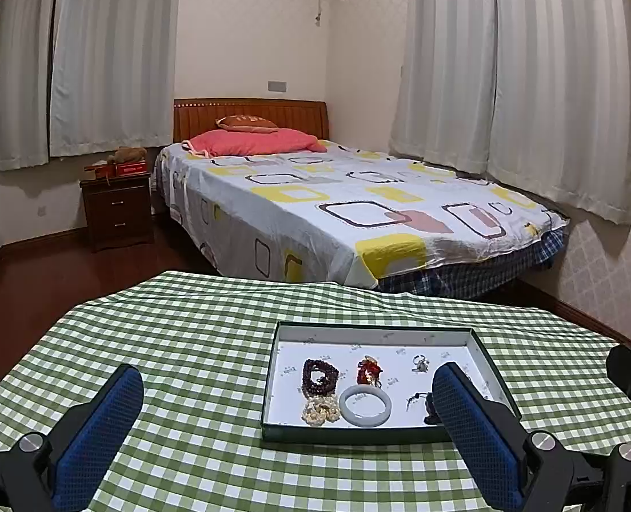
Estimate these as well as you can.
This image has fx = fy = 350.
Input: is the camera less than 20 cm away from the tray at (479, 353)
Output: Nope.
